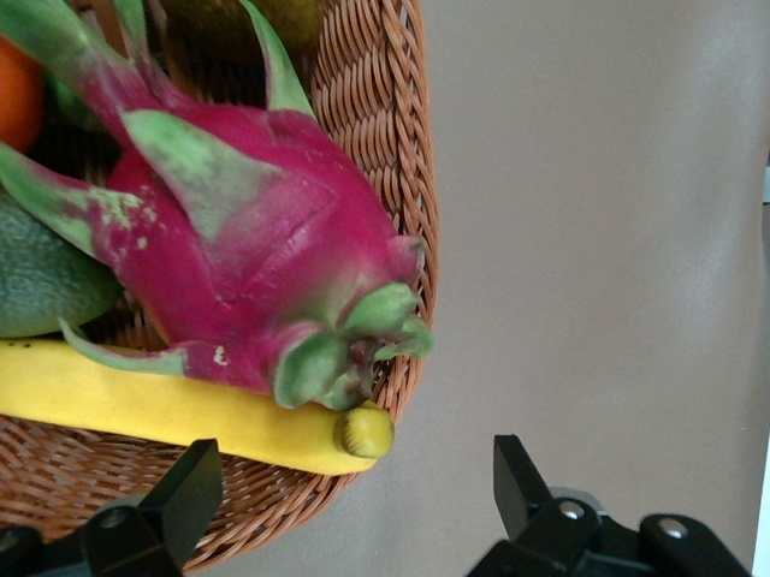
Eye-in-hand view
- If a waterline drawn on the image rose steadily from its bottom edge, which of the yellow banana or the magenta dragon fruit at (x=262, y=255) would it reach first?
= the yellow banana
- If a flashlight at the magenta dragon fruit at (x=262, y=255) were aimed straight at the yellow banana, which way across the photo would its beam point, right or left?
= left
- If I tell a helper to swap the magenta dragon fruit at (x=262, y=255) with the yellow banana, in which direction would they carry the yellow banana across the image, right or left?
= right
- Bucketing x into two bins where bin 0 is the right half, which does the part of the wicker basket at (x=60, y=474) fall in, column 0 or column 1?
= column 1
